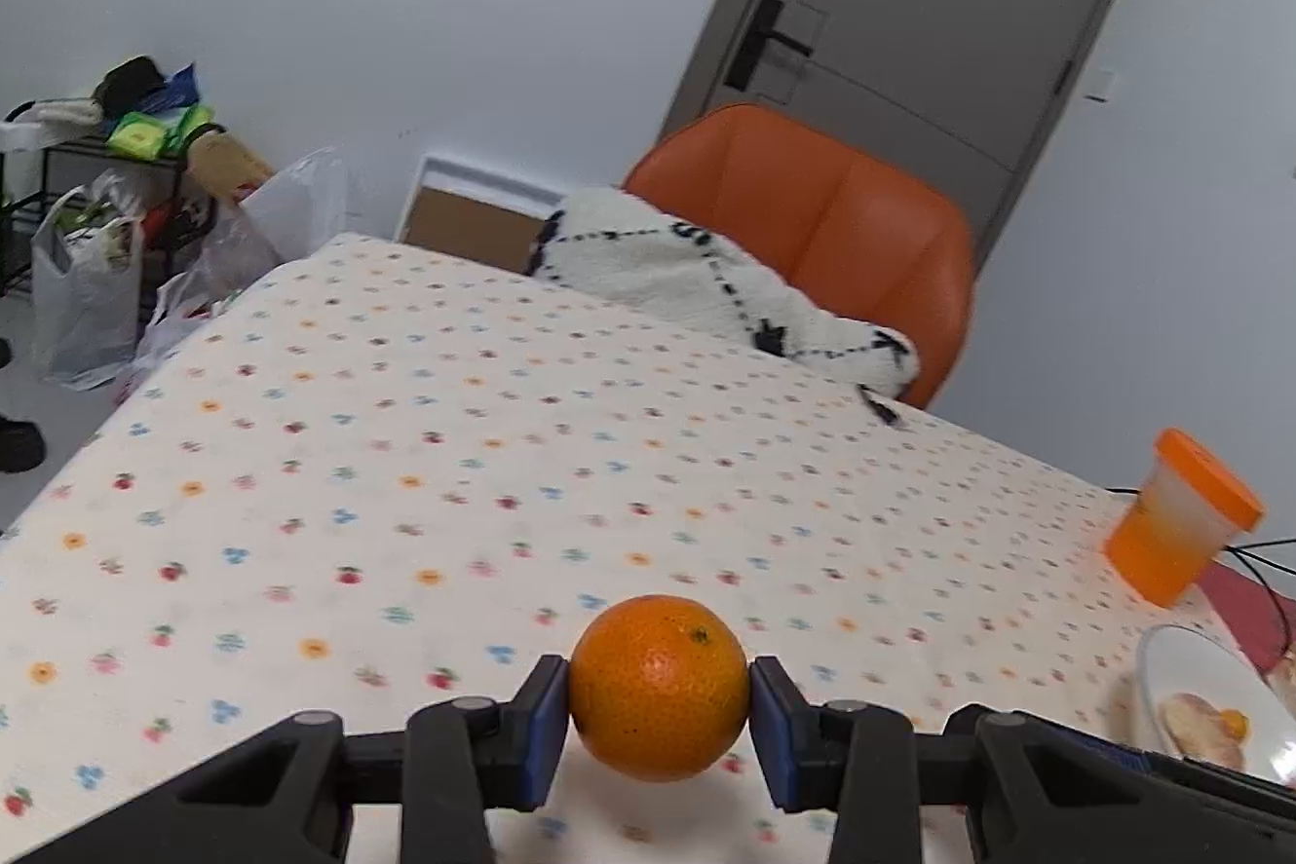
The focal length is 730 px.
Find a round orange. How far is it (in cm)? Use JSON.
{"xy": [660, 687], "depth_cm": 13.5}
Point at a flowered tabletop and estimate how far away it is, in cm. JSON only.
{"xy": [495, 474], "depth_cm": 27.6}
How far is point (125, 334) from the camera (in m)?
1.19
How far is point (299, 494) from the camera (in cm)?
22.5
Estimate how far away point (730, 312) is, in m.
0.81
